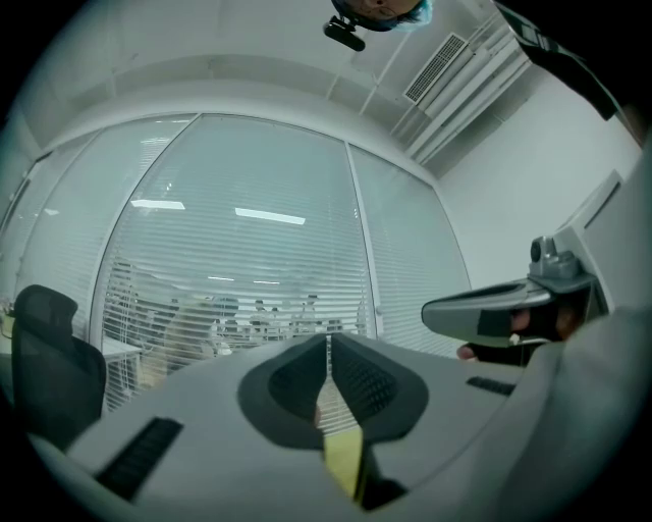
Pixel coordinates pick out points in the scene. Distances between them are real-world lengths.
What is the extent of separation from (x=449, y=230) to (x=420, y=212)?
1.378 ft

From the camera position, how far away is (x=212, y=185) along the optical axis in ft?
1.64

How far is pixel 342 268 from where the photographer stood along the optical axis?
1.927ft

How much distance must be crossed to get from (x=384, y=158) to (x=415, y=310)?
3.839 feet

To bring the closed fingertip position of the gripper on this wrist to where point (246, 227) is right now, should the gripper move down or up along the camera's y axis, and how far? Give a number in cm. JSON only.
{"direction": "up", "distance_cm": 16.8}

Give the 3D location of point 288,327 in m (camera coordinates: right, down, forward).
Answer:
(-0.117, 0.209, 0.446)

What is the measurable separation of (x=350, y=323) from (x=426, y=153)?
1.90m

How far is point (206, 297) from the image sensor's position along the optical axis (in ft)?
1.26

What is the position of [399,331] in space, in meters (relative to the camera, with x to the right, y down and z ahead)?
(0.308, 0.302, 0.578)

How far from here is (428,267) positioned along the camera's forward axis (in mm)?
798

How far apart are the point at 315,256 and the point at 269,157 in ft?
1.85

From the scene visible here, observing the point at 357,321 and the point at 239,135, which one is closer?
the point at 357,321

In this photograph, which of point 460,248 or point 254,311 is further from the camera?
point 460,248

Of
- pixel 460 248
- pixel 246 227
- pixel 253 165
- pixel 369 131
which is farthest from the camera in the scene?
pixel 369 131

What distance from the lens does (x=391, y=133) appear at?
1505 mm

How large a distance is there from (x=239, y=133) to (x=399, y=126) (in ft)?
6.15

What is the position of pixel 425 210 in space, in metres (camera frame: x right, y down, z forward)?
(0.761, -0.386, 1.037)

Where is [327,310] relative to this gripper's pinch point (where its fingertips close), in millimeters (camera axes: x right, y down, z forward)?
(-5, 118, 400)

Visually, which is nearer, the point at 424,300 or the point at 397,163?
the point at 424,300

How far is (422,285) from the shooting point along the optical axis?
725 millimetres

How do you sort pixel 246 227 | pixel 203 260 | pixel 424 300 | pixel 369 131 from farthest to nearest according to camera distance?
pixel 369 131
pixel 424 300
pixel 246 227
pixel 203 260

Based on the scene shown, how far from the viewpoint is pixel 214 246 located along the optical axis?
1.433 ft

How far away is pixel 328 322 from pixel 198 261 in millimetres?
470

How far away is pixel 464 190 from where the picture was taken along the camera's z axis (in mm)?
1158

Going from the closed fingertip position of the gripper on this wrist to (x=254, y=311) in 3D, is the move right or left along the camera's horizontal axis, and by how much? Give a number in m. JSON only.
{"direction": "left", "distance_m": 0.226}

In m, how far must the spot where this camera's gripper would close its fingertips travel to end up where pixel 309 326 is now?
0.40

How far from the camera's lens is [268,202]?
0.57 metres
